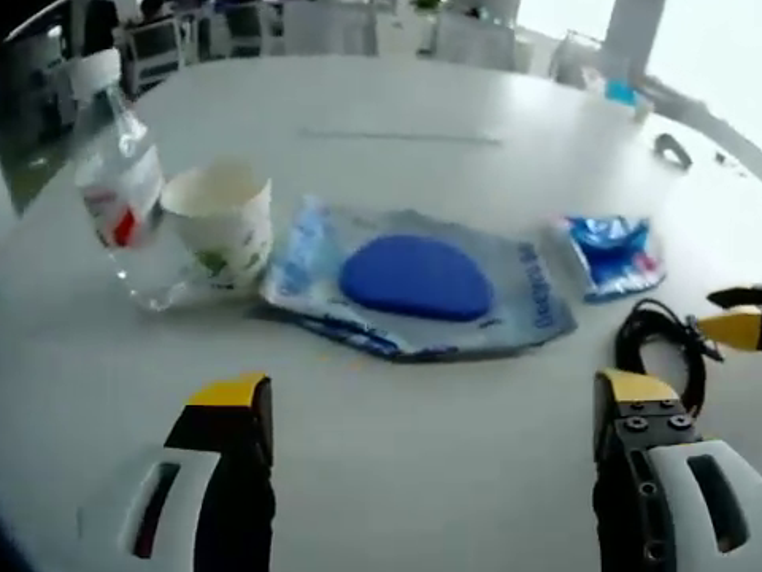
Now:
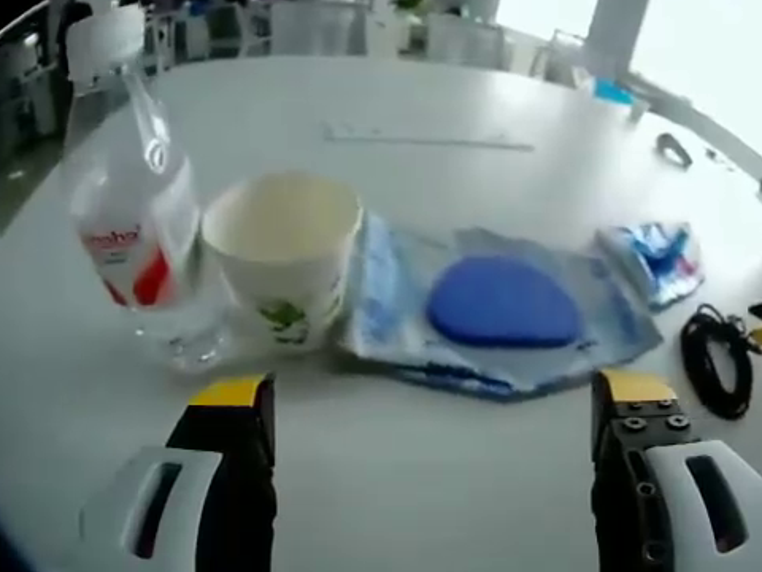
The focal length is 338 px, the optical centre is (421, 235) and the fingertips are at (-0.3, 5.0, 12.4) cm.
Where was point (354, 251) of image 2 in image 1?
[288, 224]
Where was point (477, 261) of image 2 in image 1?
[396, 238]
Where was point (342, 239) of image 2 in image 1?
[245, 203]
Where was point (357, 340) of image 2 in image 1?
[271, 291]
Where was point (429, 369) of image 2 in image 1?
[325, 320]
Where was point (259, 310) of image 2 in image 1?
[200, 260]
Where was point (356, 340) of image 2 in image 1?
[270, 291]
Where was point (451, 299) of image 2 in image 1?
[363, 268]
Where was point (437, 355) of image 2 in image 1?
[335, 310]
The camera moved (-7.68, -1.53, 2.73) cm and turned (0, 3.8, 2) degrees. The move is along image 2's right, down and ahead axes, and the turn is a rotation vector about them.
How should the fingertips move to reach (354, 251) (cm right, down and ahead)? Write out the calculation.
Match in image 1: (288, 224)
Lens distortion: too large to triangulate
Estimated depth ≈ 21.2 cm
Right of the camera = (x - centre x) · depth / focal length = (354 - 421) · 21.2 / 338 = -4.2 cm
Down from the camera = (y - centre y) · depth / focal length = (251 - 235) · 21.2 / 338 = 1.0 cm
From the fingertips = (right, down, depth) - fingertips = (-4.2, 1.0, 21.2) - (-0.3, 5.0, 12.4) = (-3.9, -4.0, 8.8) cm
Between the fingers? no
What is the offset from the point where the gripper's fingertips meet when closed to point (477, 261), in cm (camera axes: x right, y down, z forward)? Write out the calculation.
Match in image 1: (396, 238)
Lens distortion: small
Without the rotation = (396, 238) rotated by (0, -3.8, -2) degrees = (373, 239)
Parallax in x = 373 - 477 = -104 px
Pixels from centre = 373 - 421 = -48 px
Depth = (focal length · move right - pixels from centre · move ahead) / parallax = (338 · (-7.68) - (-48) · 2.73) / (-104) = (-2595.84 - (-131.04)) / (-104) = -2464.8 / (-104) = 23.7 cm
Right of the camera = (x - centre x) · depth / focal length = (477 - 421) · 23.7 / 338 = 3.9 cm
Down from the camera = (y - centre y) · depth / focal length = (261 - 235) · 23.7 / 338 = 1.8 cm
From the fingertips = (right, down, depth) - fingertips = (3.9, 1.8, 23.7) - (-0.3, 5.0, 12.4) = (4.2, -3.2, 11.3) cm
Between the fingers? no
